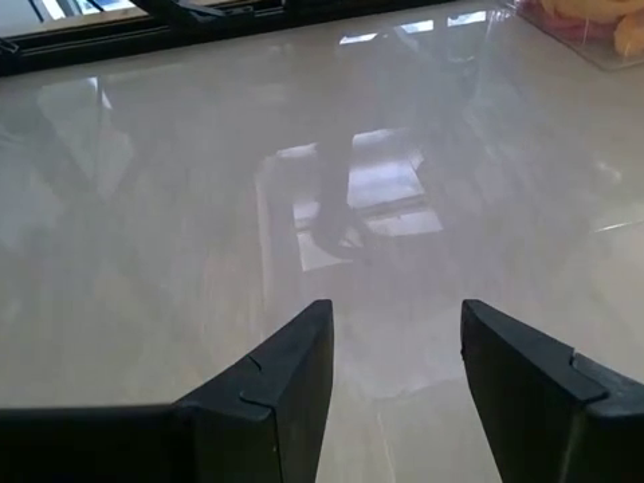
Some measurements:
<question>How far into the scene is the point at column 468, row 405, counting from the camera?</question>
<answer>0.178 metres</answer>
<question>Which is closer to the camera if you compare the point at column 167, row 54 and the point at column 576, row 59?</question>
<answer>The point at column 576, row 59</answer>
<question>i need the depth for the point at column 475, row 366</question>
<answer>0.091 metres</answer>
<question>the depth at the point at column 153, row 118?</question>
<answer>0.393 metres</answer>
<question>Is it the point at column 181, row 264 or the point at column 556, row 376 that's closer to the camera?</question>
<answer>The point at column 556, row 376</answer>
